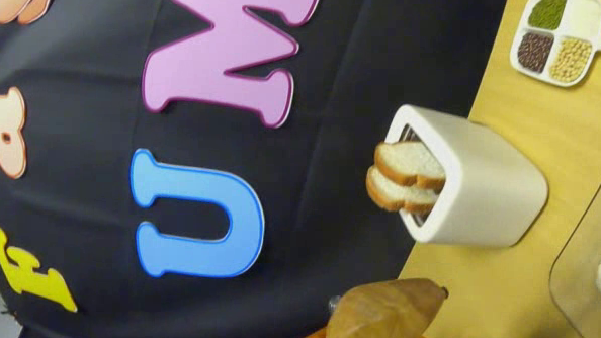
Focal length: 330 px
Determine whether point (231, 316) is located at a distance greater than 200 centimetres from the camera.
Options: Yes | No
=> No
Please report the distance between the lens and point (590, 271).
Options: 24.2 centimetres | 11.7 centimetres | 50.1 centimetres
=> 24.2 centimetres
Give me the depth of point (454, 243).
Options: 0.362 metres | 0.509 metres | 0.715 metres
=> 0.362 metres
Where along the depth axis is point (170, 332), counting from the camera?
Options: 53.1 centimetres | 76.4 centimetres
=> 76.4 centimetres
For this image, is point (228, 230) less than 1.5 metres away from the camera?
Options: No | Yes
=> Yes
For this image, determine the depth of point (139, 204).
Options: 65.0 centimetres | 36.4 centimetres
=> 65.0 centimetres
